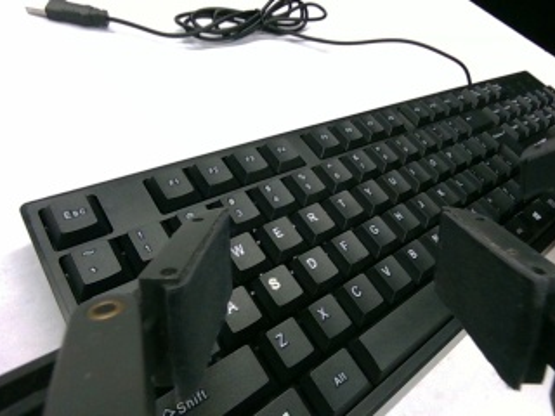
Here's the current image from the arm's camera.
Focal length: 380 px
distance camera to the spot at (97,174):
18.1cm
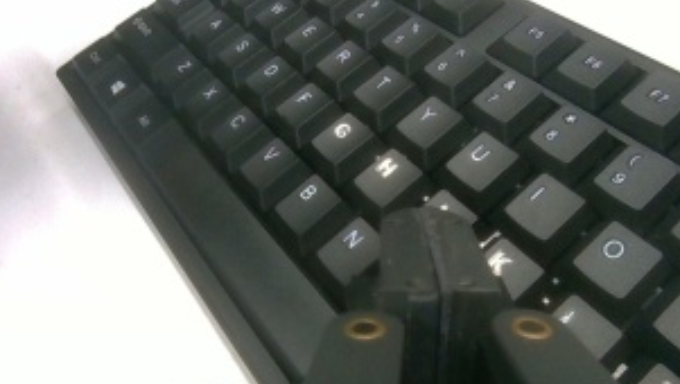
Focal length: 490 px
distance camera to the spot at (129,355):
13.8cm
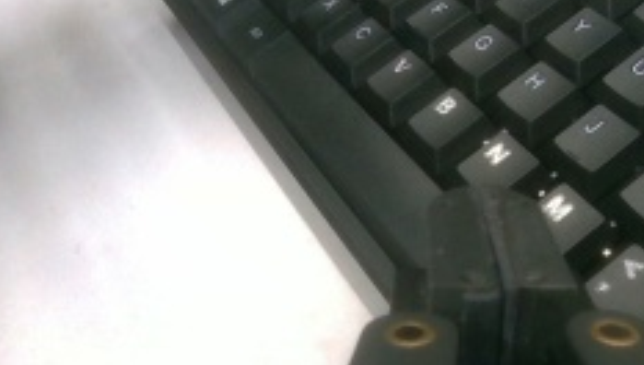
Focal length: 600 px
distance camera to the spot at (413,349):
6.4cm
